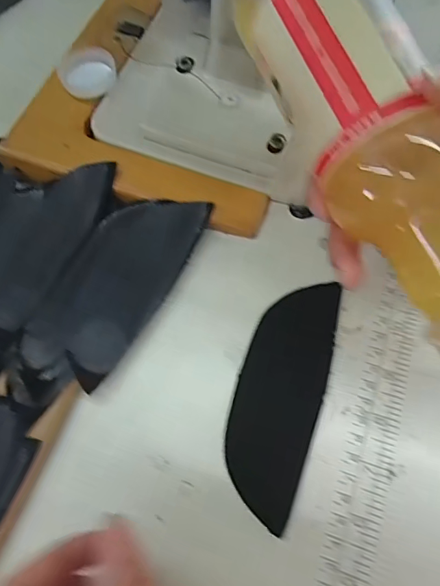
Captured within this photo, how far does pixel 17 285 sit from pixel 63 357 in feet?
0.197

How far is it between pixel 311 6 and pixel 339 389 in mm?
183

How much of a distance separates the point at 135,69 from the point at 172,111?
0.181 ft

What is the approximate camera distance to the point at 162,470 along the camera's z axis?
237mm

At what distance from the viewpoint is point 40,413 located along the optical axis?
247 millimetres

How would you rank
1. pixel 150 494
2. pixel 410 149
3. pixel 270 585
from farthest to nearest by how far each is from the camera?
pixel 150 494 > pixel 270 585 > pixel 410 149

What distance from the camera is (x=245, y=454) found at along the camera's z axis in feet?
0.780

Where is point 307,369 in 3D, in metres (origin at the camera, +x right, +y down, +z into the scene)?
(0.049, 0.043, 0.252)

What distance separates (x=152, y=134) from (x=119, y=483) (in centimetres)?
22.3

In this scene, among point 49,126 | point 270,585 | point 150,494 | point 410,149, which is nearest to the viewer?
point 410,149

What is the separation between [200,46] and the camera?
338 millimetres

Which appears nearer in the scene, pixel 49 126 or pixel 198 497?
pixel 198 497

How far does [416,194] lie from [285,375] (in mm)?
119

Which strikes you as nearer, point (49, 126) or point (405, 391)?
point (405, 391)

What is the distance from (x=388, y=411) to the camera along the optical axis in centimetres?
23.9

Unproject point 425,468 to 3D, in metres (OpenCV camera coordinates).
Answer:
(0.102, 0.088, 0.226)

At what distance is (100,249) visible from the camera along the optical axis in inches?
11.28

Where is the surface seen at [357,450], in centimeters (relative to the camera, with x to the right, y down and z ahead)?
(7.0, 8.1, 23.2)

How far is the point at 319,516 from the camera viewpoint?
0.220 metres

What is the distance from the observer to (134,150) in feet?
1.028

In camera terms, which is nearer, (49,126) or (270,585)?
(270,585)

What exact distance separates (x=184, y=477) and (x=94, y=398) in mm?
65

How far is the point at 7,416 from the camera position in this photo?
0.246 m
